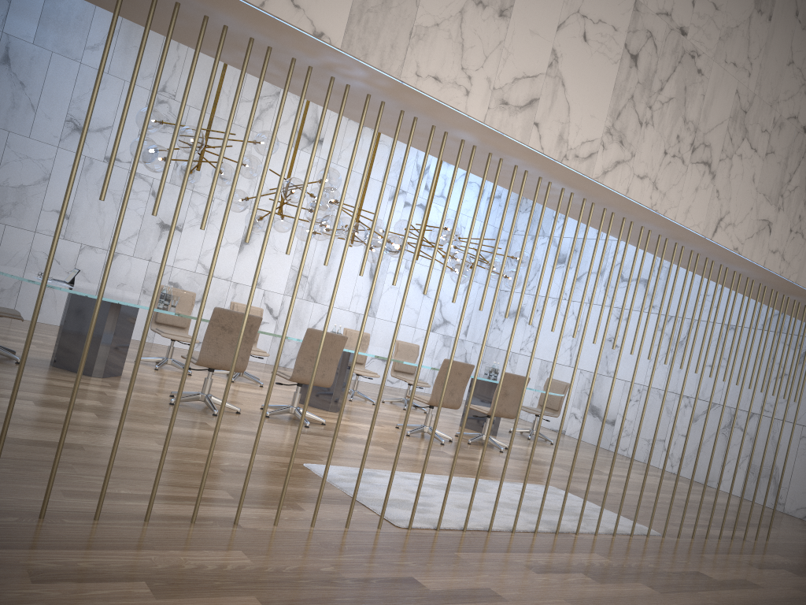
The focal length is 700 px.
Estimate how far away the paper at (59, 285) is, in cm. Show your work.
Edge pixels: (46, 282), (73, 289)
Physical span ≈ 26.1 cm
Span in pixels = √((73 - 46)² + (289 - 282)²) = 28 px
Depth = focal length × physical span / span in pixels = 700 × 26.1 / 28 = 652.5 cm
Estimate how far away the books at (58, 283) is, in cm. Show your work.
Edge pixels: (47, 280), (72, 284)
Physical span ≈ 23.4 cm
Span in pixels = √((72 - 47)² + (284 - 280)²) = 25 px
Depth = focal length × physical span / span in pixels = 700 × 23.4 / 25 = 655.2 cm
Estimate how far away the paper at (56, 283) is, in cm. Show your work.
Edge pixels: (47, 281), (68, 284)
Physical span ≈ 19.7 cm
Span in pixels = √((68 - 47)² + (284 - 281)²) = 21 px
Depth = focal length × physical span / span in pixels = 700 × 19.7 / 21 = 656.7 cm
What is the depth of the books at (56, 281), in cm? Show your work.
Edge pixels: (47, 282), (67, 284)
Physical span ≈ 19.5 cm
Span in pixels = √((67 - 47)² + (284 - 282)²) = 20 px
Depth = focal length × physical span / span in pixels = 700 × 19.5 / 20 = 682.5 cm
